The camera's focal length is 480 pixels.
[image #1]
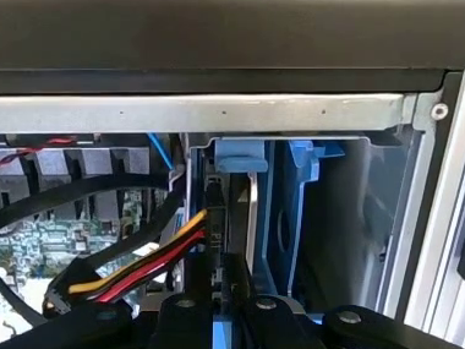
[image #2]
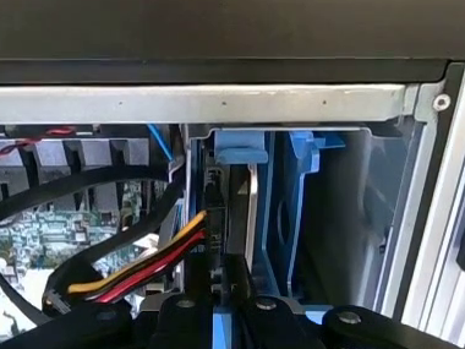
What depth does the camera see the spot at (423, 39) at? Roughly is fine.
129 millimeters.
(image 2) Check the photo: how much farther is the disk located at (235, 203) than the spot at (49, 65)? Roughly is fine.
50 millimeters.
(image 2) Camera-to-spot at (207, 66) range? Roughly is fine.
126 millimeters.
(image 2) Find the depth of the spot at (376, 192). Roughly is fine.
192 millimeters.
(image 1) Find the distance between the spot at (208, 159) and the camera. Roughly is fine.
160 millimeters.
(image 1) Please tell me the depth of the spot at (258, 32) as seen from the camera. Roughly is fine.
123 millimeters.
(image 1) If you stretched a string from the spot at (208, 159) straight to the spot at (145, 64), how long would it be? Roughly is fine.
47 millimeters.
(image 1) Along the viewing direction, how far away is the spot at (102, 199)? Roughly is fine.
226 millimeters.
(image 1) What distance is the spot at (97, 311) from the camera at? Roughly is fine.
102 millimeters.
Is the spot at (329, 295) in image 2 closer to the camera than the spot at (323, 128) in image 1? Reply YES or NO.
NO.
